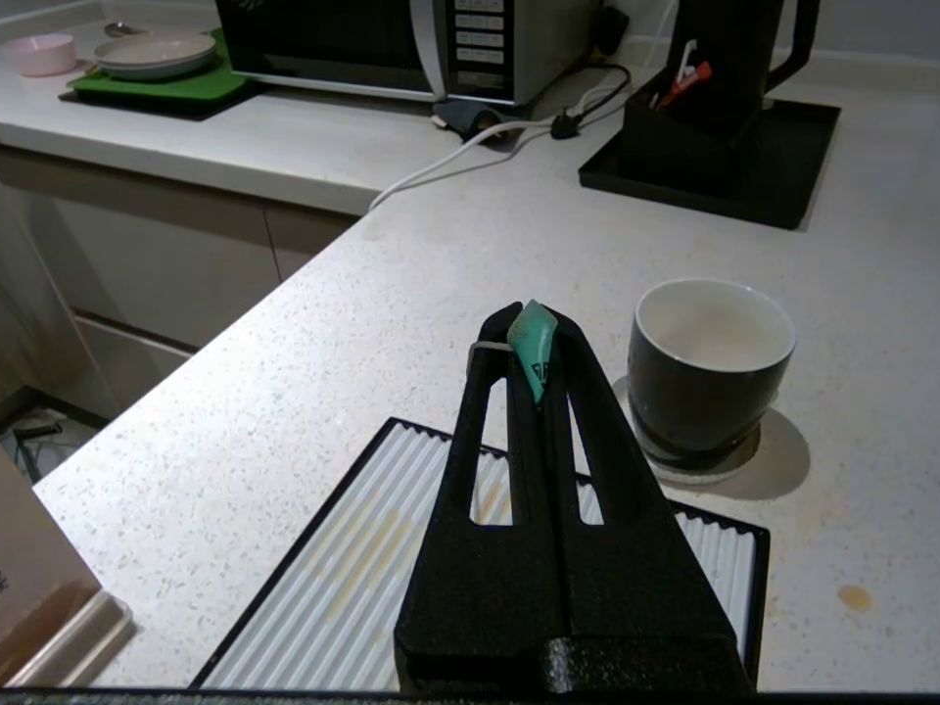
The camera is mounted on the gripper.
Measured side to side, is the glossy black cup larger than 40 millimeters? (yes/no)
yes
farther from camera: the glossy black cup or the black tray seen at (768, 199)?
the black tray
Say the depth of the microwave. Report lengths in mm.
832 millimeters
Please, the length of the glossy black cup (mm)?
121 millimeters
